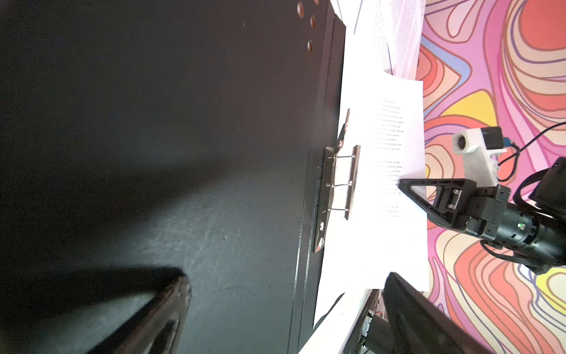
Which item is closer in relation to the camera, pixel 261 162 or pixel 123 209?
pixel 123 209

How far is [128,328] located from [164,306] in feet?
0.046

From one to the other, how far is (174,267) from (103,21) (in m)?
0.090

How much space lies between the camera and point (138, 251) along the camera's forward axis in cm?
7.9

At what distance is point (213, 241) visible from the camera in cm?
10.5

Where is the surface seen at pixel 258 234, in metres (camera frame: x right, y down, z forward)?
(-0.017, 0.038, 0.132)

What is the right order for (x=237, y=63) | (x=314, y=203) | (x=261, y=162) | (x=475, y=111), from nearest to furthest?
(x=237, y=63) → (x=261, y=162) → (x=314, y=203) → (x=475, y=111)

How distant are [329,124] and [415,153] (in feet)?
0.688

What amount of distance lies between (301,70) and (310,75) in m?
0.012

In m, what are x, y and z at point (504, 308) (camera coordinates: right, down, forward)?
(0.569, 0.325, 0.513)

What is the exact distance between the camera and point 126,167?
0.072 meters

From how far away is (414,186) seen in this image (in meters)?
0.303

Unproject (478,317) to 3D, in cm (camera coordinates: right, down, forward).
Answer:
(53.9, 37.2, 55.0)

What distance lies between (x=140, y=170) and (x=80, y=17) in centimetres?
4.6

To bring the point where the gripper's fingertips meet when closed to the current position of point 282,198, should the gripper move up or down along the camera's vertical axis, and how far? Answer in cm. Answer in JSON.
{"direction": "up", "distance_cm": 3.4}

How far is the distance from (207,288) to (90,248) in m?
0.058

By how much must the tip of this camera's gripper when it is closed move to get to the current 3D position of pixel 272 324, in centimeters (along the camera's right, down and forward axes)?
(-0.9, 6.4, 6.7)

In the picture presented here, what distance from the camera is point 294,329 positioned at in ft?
0.627

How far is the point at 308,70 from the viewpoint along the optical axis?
148 mm

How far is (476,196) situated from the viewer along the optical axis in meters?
0.267

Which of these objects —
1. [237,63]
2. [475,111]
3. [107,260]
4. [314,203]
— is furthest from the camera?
[475,111]

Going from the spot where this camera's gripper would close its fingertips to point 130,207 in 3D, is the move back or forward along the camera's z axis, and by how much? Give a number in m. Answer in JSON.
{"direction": "back", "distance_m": 0.019}

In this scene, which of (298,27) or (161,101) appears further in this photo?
(298,27)

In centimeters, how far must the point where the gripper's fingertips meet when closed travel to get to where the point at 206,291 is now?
4.4

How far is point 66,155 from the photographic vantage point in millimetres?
60

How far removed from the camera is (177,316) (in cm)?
8.8

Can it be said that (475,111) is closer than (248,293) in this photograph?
No
